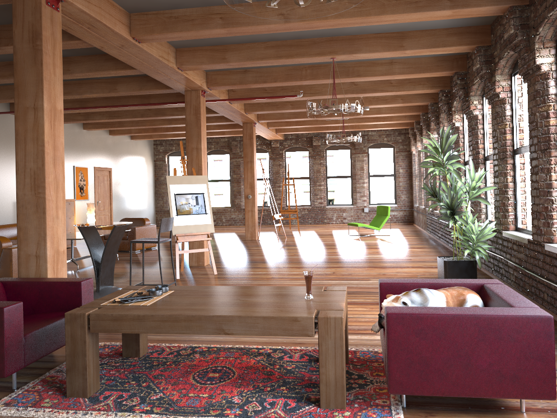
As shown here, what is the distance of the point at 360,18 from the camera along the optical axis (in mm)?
5266

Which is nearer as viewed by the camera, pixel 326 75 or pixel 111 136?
pixel 326 75

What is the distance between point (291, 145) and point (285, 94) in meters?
7.79

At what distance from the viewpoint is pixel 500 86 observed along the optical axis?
6320 millimetres

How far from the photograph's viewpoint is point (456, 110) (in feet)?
30.2

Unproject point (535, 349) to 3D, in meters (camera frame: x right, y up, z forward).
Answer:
(1.35, -0.74, 2.64)

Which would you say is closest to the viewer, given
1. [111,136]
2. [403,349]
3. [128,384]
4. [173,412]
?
[403,349]

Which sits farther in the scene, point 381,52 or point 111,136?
point 111,136

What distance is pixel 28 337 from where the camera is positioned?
3.40m

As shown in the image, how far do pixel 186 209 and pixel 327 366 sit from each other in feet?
17.2

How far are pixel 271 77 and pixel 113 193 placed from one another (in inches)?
347

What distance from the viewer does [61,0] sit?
444cm

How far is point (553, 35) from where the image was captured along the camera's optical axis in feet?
15.7

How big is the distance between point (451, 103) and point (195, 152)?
15.9ft

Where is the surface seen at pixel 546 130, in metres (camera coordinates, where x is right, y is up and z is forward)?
(2.68, 0.79, 4.93)

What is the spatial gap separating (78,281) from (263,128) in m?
10.5

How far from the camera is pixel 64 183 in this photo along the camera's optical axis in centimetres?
457

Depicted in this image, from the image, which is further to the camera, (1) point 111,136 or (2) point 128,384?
(1) point 111,136

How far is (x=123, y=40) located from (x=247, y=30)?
1448 millimetres

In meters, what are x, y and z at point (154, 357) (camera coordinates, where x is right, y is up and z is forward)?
(-0.96, -1.15, 3.90)

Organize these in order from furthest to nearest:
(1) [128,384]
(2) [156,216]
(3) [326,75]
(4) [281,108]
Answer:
(2) [156,216] > (4) [281,108] > (3) [326,75] > (1) [128,384]

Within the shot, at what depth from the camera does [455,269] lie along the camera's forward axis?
6539 millimetres

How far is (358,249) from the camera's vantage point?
34.7 feet
